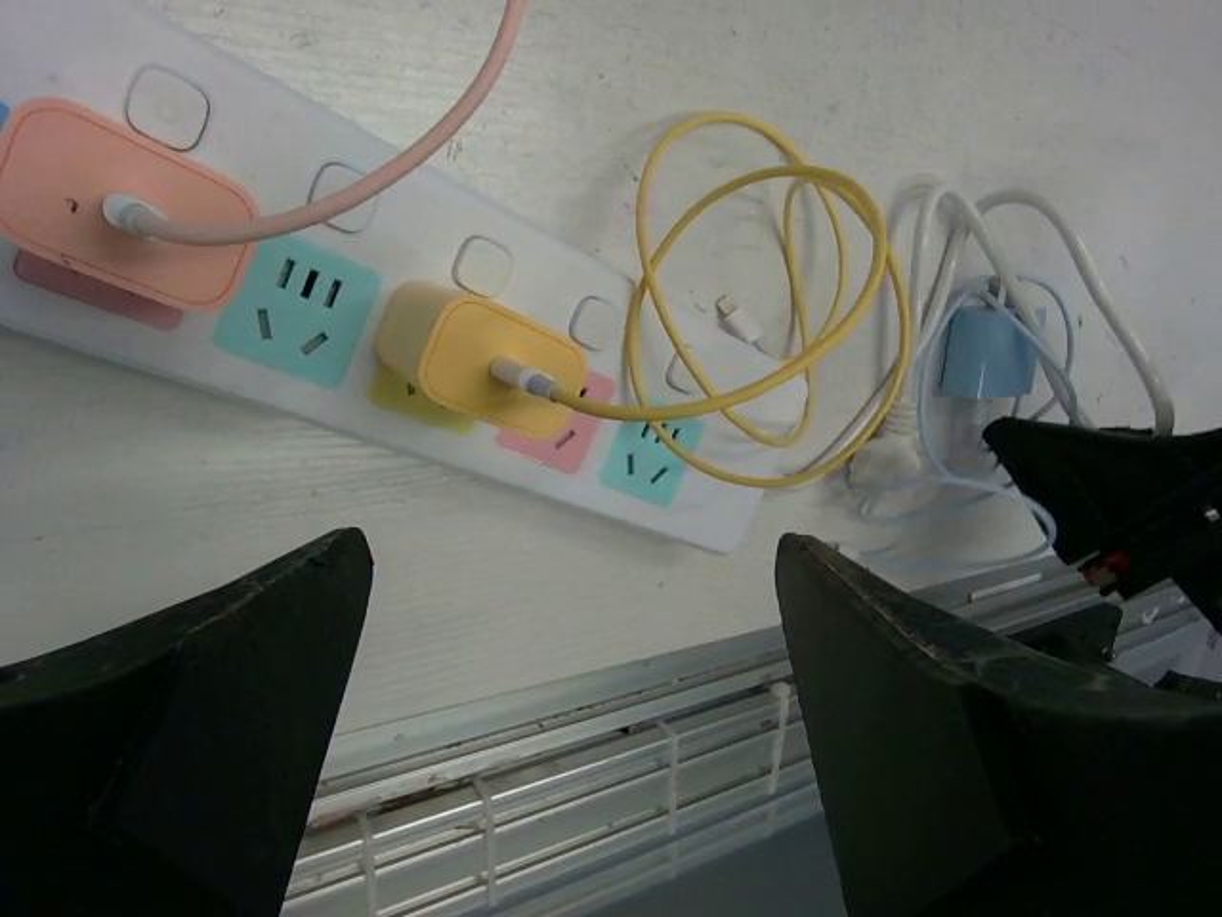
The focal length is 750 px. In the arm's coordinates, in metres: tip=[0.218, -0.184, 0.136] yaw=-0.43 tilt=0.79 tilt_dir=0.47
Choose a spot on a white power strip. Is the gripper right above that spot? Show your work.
White power strip: at (287, 348)
Going straight down, the gripper lands at: (395, 428)
Gap right in the picture ≈ -0.031 m
Gap up in the picture ≈ 0.029 m
Picture right, in the arm's axes = (cos(yaw), sin(yaw)) = (cos(-0.43), sin(-0.43)) = (0.909, -0.417)
Picture up, in the arm's axes = (-sin(yaw), cos(yaw)) = (0.417, 0.909)
Move = gap right × picture right + gap up × picture up = -0.031 × (0.909, -0.417) + 0.029 × (0.417, 0.909) = (-0.016, 0.039) m
Goal = tip + move = (0.218, -0.184) + (-0.016, 0.039) = (0.202, -0.145) m
Length of the move = √((-0.016)² + 0.039²) = 0.042 m
Lined up (within 0.02 m)? 0.042 ≥ 0.02, so no
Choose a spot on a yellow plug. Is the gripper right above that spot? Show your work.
Yellow plug: at (443, 335)
Going straight down, the gripper lands at: (395, 428)
Gap right in the picture ≈ -0.002 m
Gap up in the picture ≈ 0.035 m
Picture right, in the arm's axes = (cos(yaw), sin(yaw)) = (cos(-0.43), sin(-0.43)) = (0.909, -0.417)
Picture up, in the arm's axes = (-sin(yaw), cos(yaw)) = (0.417, 0.909)
Move = gap right × picture right + gap up × picture up = -0.002 × (0.909, -0.417) + 0.035 × (0.417, 0.909) = (0.013, 0.033) m
Goal = tip + move = (0.218, -0.184) + (0.013, 0.033) = (0.231, -0.151) m
Length of the move = √(0.013² + 0.033²) = 0.035 m
Lined up (within 0.02 m)? 0.035 ≥ 0.02, so no
